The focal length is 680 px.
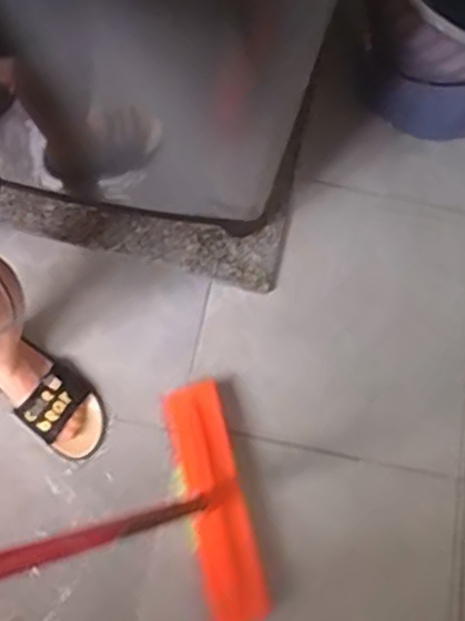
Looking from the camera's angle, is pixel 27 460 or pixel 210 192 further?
pixel 27 460

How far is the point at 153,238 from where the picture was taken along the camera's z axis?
983 mm

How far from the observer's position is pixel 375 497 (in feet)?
3.066

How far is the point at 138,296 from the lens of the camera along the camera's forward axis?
1.105 metres

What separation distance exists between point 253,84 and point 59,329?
56.4cm

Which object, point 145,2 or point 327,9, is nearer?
point 327,9

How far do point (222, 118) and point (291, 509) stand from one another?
0.522 metres

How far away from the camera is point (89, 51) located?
31.34 inches

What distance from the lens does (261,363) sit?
980 millimetres

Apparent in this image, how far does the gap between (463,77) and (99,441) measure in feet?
2.446

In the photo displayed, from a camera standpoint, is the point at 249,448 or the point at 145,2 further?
the point at 249,448

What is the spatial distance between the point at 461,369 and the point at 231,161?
43.7 centimetres

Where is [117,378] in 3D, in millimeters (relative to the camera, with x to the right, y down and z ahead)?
(-178, 100, 1103)

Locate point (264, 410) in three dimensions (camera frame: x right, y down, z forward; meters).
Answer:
(0.046, 0.132, 0.974)

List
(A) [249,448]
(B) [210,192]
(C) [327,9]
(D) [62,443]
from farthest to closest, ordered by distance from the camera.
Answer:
(D) [62,443]
(A) [249,448]
(B) [210,192]
(C) [327,9]

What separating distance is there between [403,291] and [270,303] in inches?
7.91

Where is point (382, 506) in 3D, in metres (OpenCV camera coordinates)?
(0.195, 0.245, 0.931)

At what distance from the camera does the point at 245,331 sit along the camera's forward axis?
0.984 m

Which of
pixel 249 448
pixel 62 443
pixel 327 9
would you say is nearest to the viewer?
pixel 327 9

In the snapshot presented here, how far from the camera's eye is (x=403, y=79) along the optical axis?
2.947ft

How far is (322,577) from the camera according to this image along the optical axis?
37.10 inches

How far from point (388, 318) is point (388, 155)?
272 millimetres

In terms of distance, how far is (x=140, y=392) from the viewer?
110.0cm
